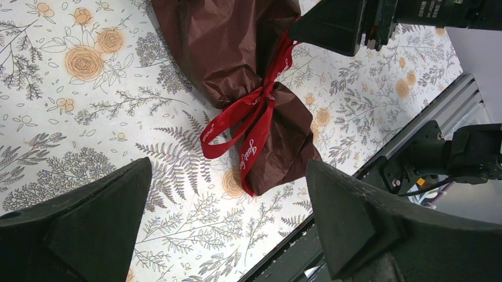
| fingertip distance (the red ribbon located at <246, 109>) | 202 mm. |
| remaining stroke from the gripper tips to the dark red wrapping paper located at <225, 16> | 218 mm. |
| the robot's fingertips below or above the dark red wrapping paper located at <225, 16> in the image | Below. |
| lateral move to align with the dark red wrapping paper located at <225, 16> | 7 mm left. |
